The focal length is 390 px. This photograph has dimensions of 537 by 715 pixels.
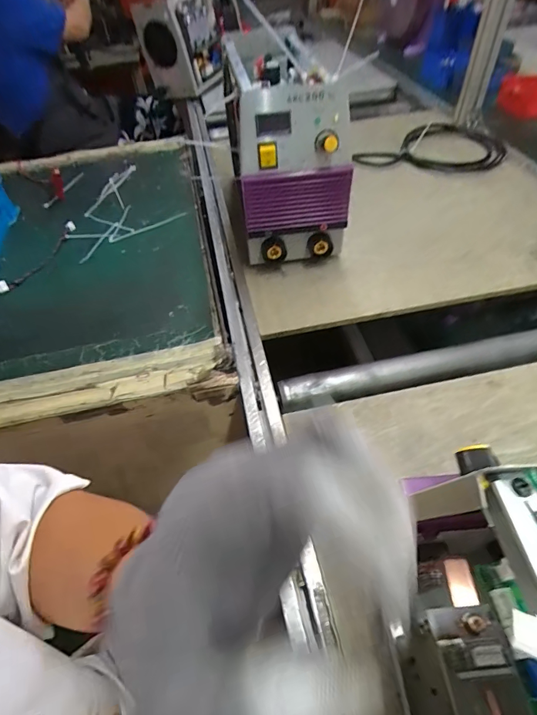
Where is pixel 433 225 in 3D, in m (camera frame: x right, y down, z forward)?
(0.287, -0.231, 0.687)

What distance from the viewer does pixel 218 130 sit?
1096 mm

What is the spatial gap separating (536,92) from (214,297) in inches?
37.48

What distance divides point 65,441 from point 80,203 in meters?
0.538

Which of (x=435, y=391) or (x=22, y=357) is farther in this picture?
(x=22, y=357)

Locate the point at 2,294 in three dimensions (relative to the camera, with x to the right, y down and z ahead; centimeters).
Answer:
(-42.9, -10.1, 63.6)

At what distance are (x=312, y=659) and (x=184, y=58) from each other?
1.251 meters

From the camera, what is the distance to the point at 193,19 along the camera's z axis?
0.947 meters

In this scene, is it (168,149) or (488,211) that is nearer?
(488,211)

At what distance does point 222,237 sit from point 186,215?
3.28 inches

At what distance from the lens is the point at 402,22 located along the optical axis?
122.1cm

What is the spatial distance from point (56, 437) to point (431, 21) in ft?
4.824

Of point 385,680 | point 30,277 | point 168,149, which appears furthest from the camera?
point 168,149

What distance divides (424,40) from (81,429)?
145.3 cm

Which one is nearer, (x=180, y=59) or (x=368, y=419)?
(x=368, y=419)

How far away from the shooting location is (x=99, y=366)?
0.514 metres

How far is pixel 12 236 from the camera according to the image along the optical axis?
760 millimetres

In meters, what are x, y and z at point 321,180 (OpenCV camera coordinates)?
(0.071, -0.238, 0.530)

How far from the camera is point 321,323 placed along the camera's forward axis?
562mm

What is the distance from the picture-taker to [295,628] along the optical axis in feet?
1.088

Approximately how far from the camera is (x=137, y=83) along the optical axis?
4.446 ft

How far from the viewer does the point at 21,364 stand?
52.5 cm

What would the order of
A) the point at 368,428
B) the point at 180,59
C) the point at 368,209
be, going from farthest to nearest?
the point at 180,59, the point at 368,209, the point at 368,428
